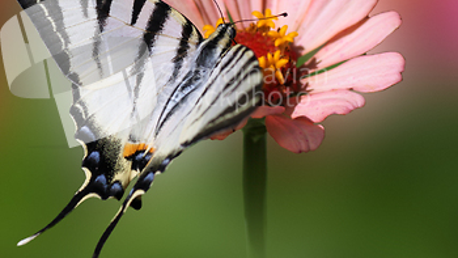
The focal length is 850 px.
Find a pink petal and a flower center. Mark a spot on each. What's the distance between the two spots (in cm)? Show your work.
Pink petal: pixel (360, 73), depth ≈ 13.7 cm
Flower center: pixel (270, 55), depth ≈ 14.9 cm
Offset in the image plane ≈ 1.4 cm
Depth offset = 14.9 - 13.7 = 1.2 cm
Straight-line distance = √(offset in the image plane² + depth offset²) = √(1.4² + 1.2²) = 1.8 cm
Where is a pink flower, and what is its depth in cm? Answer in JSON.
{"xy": [285, 37], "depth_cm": 15.3}
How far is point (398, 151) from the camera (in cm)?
17.3
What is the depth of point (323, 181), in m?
0.17
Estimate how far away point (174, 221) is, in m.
0.17
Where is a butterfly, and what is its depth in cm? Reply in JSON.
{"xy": [131, 76], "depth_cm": 14.3}
